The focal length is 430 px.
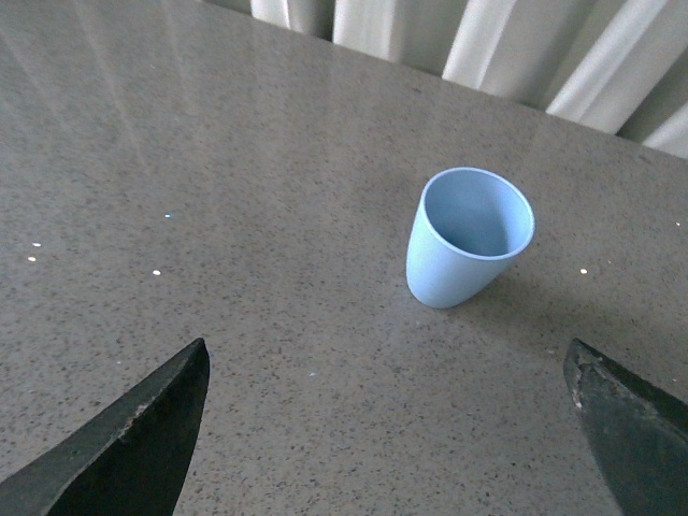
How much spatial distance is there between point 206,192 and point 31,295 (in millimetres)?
164

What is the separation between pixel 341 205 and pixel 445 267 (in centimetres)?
15.3

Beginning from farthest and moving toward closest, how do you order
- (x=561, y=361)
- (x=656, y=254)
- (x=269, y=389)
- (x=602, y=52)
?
(x=602, y=52)
(x=656, y=254)
(x=561, y=361)
(x=269, y=389)

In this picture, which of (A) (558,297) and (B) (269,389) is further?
(A) (558,297)

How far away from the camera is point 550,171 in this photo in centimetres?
46.2

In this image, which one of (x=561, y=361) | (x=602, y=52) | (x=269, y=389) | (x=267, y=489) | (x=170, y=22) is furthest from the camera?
(x=170, y=22)

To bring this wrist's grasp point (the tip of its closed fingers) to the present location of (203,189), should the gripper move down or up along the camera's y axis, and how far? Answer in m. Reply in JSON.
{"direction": "up", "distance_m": 0.092}

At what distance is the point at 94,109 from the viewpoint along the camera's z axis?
457mm

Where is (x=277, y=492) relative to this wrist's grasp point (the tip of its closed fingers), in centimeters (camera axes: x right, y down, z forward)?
(-5.1, 12.6, 17.2)

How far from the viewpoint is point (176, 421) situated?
0.083 m

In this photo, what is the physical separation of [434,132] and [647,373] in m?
0.308

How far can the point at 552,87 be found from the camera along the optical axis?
52.0cm

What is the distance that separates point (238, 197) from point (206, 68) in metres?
0.213

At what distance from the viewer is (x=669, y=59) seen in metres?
0.421

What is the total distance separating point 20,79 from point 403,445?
0.548 metres

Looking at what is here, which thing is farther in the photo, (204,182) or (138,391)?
(204,182)

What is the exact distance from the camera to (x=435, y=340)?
34.3 cm

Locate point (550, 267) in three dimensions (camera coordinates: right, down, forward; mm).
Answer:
(190, 3, 392)

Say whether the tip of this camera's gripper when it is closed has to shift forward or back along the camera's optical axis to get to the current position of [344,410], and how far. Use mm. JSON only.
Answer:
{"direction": "forward", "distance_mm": 204}

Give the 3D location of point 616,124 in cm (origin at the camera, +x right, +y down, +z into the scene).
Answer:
(31.9, -16.4, 49.6)

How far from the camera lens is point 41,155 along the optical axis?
414 millimetres

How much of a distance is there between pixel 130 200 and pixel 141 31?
0.952 feet

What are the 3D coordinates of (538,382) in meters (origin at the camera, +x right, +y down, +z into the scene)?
(0.151, 0.091, 0.330)

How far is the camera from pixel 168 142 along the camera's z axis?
1.435 ft

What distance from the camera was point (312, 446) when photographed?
29.1 cm

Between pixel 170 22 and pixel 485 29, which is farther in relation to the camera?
pixel 170 22

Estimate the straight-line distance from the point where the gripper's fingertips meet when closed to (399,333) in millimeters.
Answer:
247
